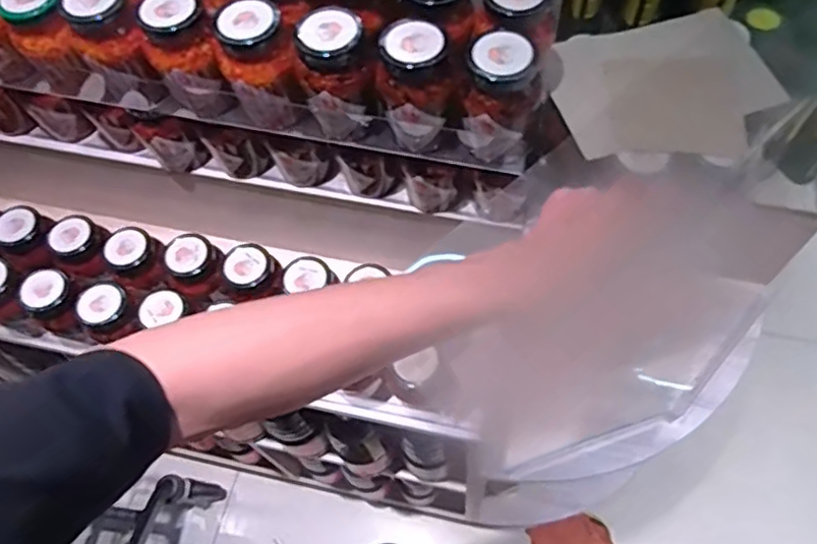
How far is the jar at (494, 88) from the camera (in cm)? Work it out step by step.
Opposite edges: (506, 30), (494, 163)
Real size ~ 11.7 cm
Apparent size = sqrt((506 - 494)**2 + (163 - 30)**2) = 134 px
Focal length ~ 630 px
Distance = focal length * real size / apparent size = 630 * 11.7 / 134 = 55.0 cm
